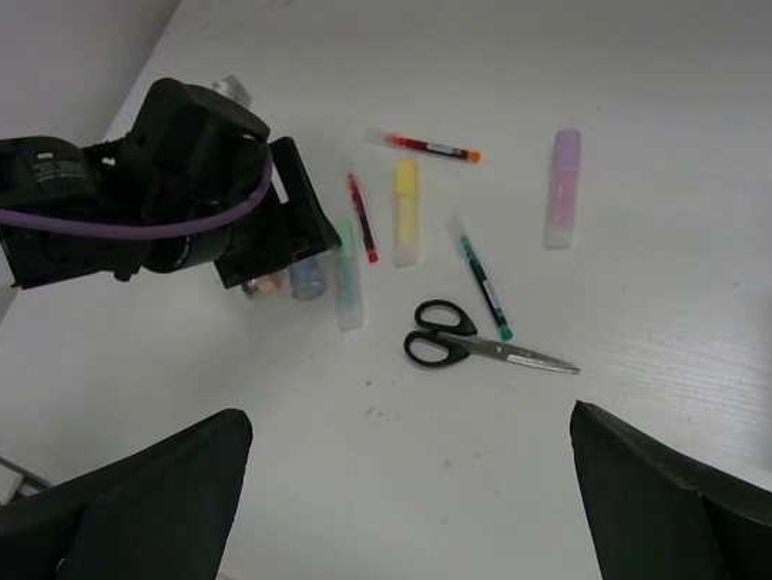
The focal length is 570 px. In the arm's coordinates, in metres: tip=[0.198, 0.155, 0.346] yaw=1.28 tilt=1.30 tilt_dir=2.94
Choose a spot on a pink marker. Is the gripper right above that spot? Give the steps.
Pink marker: at (566, 153)
Where the gripper would land: (552, 529)
Offset right in the image ≈ 0.049 m
Offset up in the image ≈ 0.332 m
Image right, in the arm's axes = (cos(yaw), sin(yaw)) = (cos(1.28), sin(1.28)) = (0.287, 0.958)
Image up, in the arm's axes = (-sin(yaw), cos(yaw)) = (-0.958, 0.287)
Move = offset right × image right + offset up × image up = 0.049 × (0.287, 0.958) + 0.332 × (-0.958, 0.287) = (-0.304, 0.142) m
Target = tip + move = (0.198, 0.155) + (-0.304, 0.142) = (-0.106, 0.297) m
Length of the move = √((-0.304)² + 0.142²) = 0.336 m
Lined up (within 0.02 m)? 0.336 ≥ 0.02, so no
